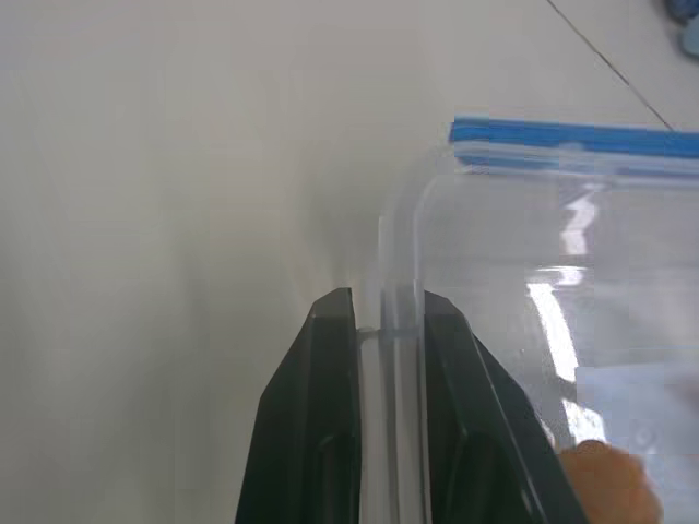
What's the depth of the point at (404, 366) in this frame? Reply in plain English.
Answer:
The depth is 8.1 centimetres.
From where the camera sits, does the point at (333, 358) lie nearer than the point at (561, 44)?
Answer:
yep
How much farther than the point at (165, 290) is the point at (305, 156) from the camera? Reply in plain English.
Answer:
The point at (305, 156) sits 2.8 centimetres further back.
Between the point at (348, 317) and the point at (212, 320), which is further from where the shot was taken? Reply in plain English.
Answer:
The more distant is the point at (212, 320).
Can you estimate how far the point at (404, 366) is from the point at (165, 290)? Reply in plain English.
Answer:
Around 8.0 centimetres.
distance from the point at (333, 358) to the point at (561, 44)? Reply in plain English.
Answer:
Roughly 23.3 centimetres in a straight line.
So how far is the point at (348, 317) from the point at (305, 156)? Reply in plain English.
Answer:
That's roughly 9.2 centimetres.
